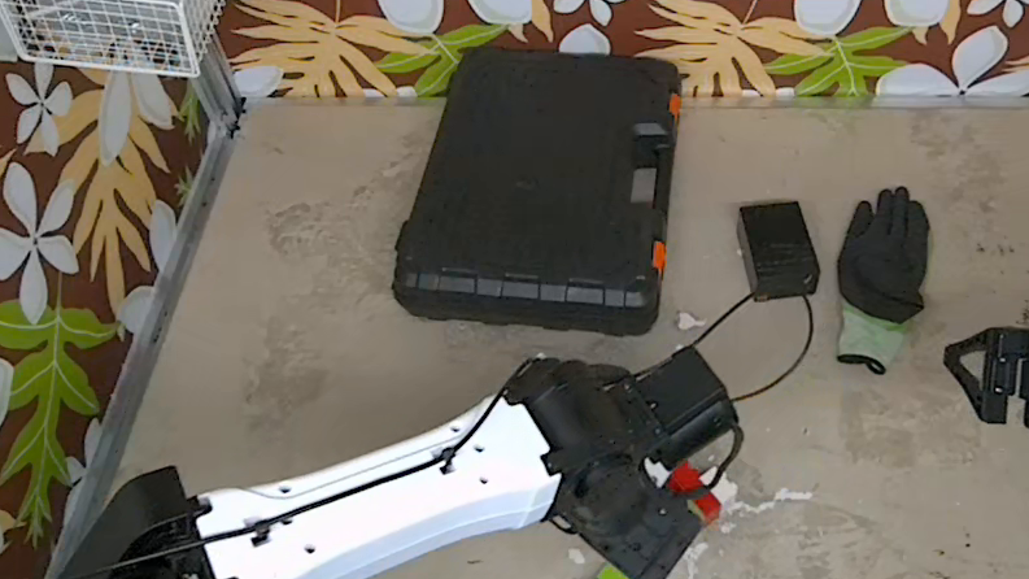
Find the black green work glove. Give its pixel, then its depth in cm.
(883, 262), 105.9 cm
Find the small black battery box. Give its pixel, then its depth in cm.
(781, 264), 101.3 cm
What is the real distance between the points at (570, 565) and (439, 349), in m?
0.257
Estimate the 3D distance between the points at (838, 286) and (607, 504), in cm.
52.4
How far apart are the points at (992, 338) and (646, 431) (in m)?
0.247
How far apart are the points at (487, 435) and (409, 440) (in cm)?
4.2
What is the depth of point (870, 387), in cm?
97.8
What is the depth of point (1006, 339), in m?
0.638
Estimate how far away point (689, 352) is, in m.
0.630
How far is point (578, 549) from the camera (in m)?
0.871
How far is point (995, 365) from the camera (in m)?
0.640
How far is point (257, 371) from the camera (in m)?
0.988
